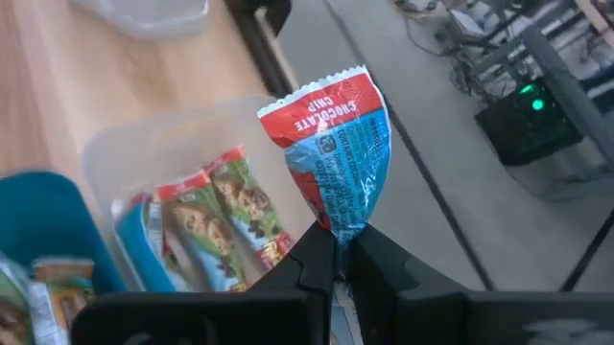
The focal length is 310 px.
Prompt: Do you know how wide the red-and-blue granola bar is (m)? Tell me briefly.
Response: About 0.030 metres, judging by the image.

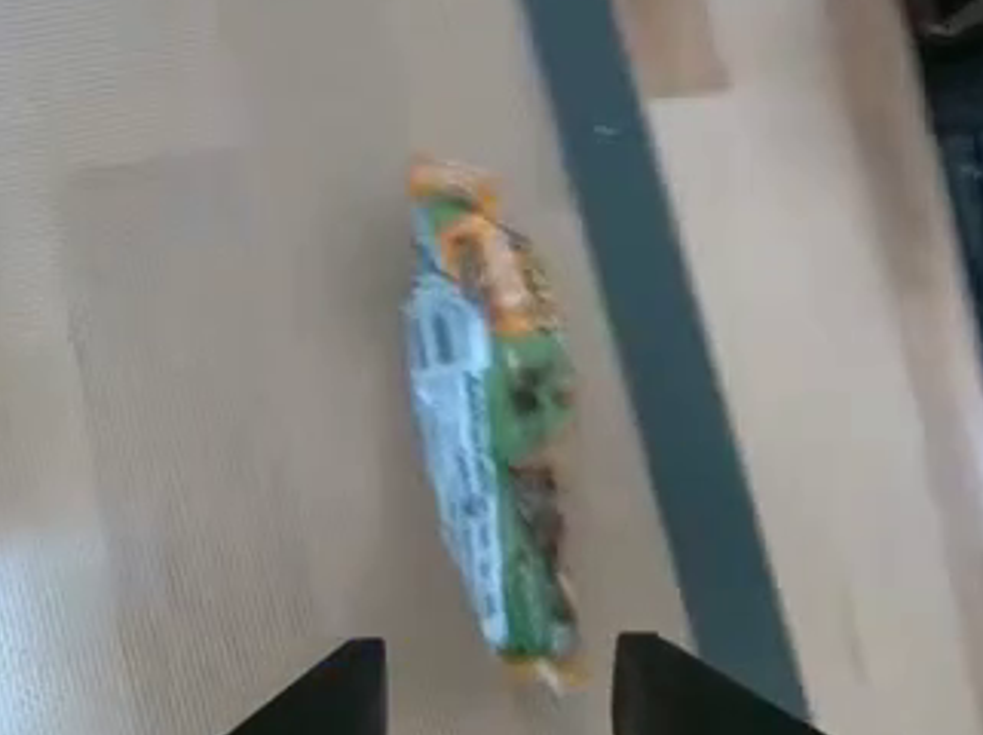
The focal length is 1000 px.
Prompt: Do you know how wide the red-and-green granola bar is (m)? Tell me briefly.
Response: About 0.036 metres, judging by the image.

